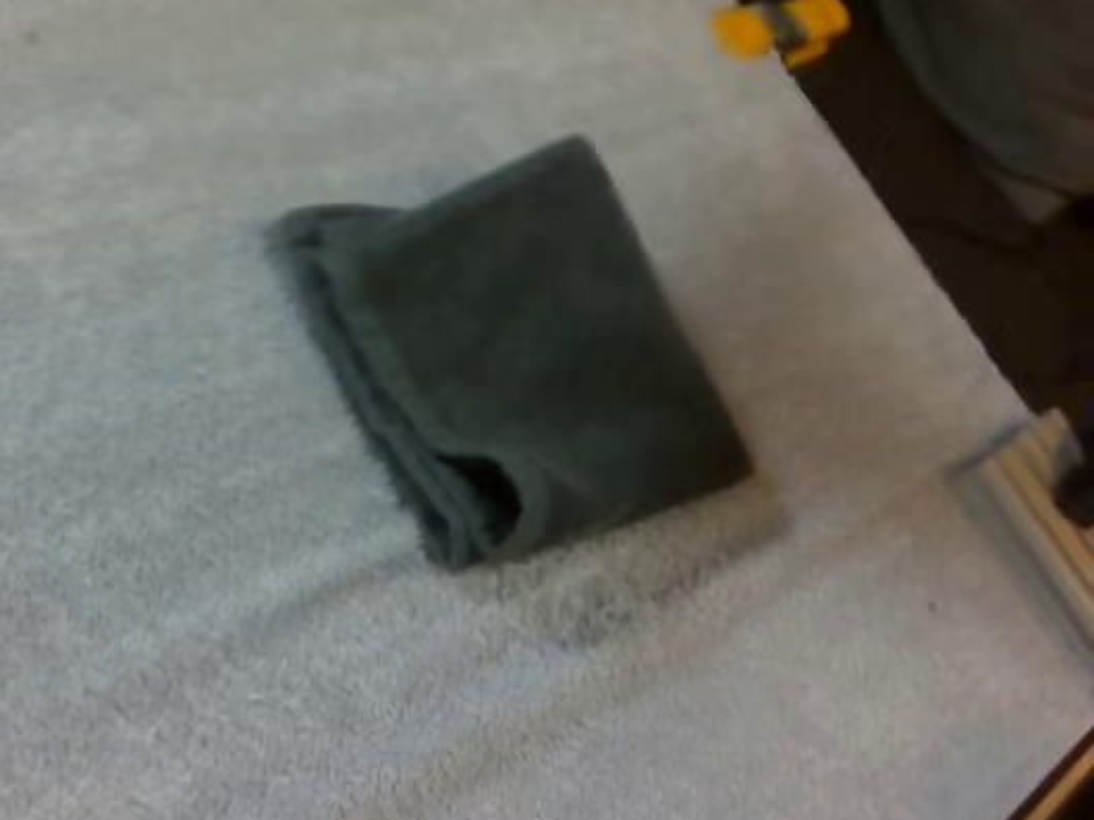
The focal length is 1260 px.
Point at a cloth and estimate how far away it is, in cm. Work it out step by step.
Pixel: (534, 397)
Edges: (434, 201), (598, 530)
Apparent size = √((598 − 434)² + (530 − 201)²) = 368 px
Physical size ≈ 13.6 cm
Distance from the camera = focal length × physical size / apparent size = 1260 × 13.6 / 368 = 46.6 cm
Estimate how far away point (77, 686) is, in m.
0.32
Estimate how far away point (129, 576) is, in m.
0.34
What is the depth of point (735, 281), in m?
0.54
